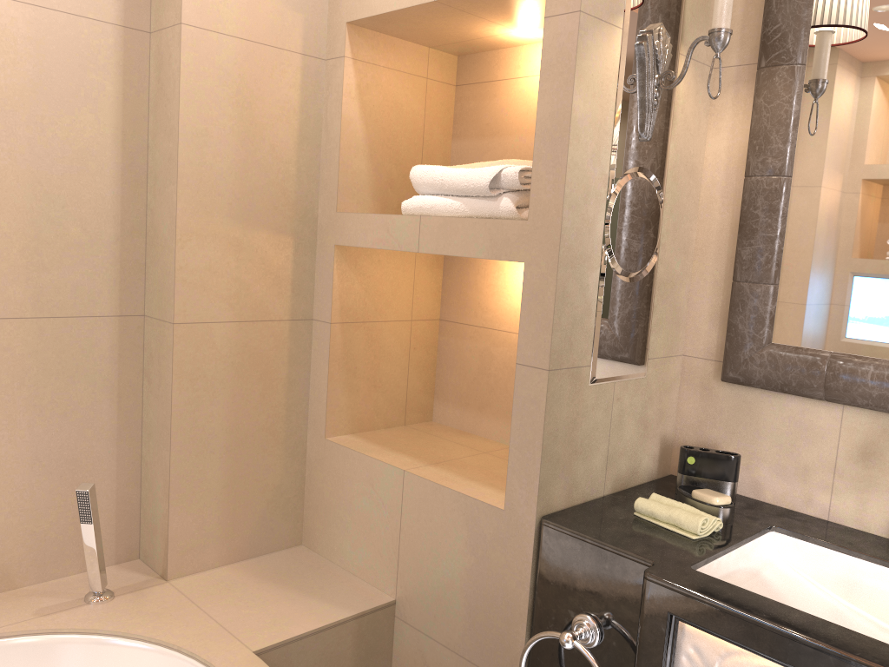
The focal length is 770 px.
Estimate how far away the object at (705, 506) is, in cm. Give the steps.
Edges: (678, 486), (733, 513)
Real size ~ 12.5 cm
Size in pixels = sqrt((733 - 678)**2 + (513 - 486)**2) = 61 px
Distance from the camera = focal length * real size / size in pixels = 770 * 12.5 / 61 = 157.8 cm
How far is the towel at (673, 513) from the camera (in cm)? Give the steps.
Edges: (635, 500), (716, 531)
Real size ~ 16.8 cm
Size in pixels = sqrt((716 - 635)**2 + (531 - 500)**2) = 87 px
Distance from the camera = focal length * real size / size in pixels = 770 * 16.8 / 87 = 148.7 cm
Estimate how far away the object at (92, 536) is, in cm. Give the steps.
Edges: (89, 484), (99, 602)
Real size ~ 25.1 cm
Size in pixels = sqrt((99 - 89)**2 + (602 - 484)**2) = 118 px
Distance from the camera = focal length * real size / size in pixels = 770 * 25.1 / 118 = 163.8 cm
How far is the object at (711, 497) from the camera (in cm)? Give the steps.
Edges: (691, 491), (730, 504)
Real size ~ 8.2 cm
Size in pixels = sqrt((730 - 691)**2 + (504 - 491)**2) = 41 px
Distance from the camera = focal length * real size / size in pixels = 770 * 8.2 / 41 = 154.0 cm
